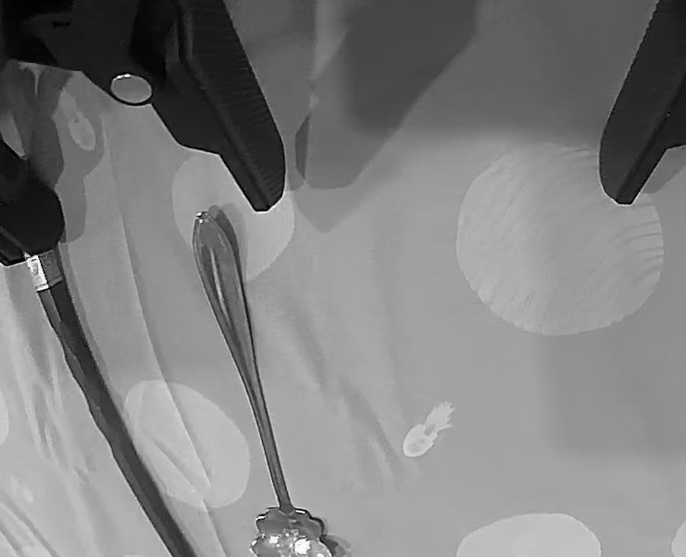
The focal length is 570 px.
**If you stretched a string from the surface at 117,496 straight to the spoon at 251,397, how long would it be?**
~0.081 m

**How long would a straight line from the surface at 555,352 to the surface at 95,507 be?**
~0.180 m

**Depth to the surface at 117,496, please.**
~0.191 m

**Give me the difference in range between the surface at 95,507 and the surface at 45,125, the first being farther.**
~0.049 m

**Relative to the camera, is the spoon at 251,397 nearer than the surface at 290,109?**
no

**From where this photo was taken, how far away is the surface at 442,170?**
~0.128 m

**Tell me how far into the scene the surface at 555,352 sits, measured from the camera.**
~0.134 m

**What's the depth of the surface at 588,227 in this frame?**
~0.123 m

